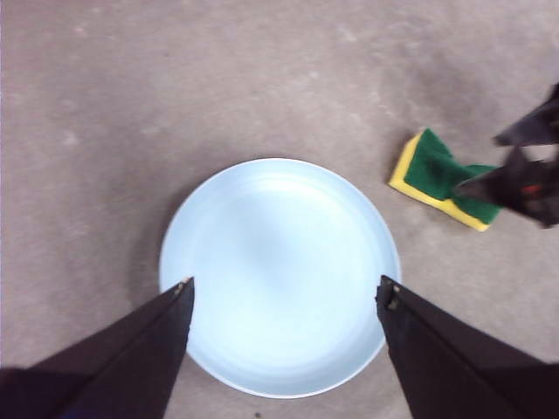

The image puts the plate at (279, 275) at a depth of 35.3 cm.
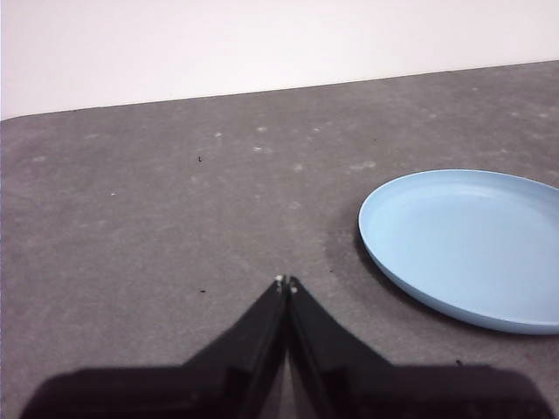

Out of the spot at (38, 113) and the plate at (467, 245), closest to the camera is the plate at (467, 245).
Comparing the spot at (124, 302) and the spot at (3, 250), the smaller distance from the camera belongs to the spot at (124, 302).
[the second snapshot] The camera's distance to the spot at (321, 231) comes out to 36.3 cm.
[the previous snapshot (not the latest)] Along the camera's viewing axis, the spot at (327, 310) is 34.8 cm out.
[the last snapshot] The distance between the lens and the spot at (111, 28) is 65.9 cm.
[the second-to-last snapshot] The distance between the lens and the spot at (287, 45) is 45.4 cm.
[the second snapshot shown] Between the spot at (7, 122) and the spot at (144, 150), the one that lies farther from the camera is the spot at (7, 122).
